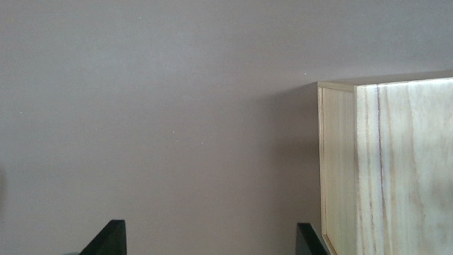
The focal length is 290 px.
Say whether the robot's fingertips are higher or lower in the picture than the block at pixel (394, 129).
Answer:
Lower.
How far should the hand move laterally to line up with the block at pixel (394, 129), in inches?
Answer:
Right 9.3in.
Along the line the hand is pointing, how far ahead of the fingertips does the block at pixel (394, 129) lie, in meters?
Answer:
About 0.234m.
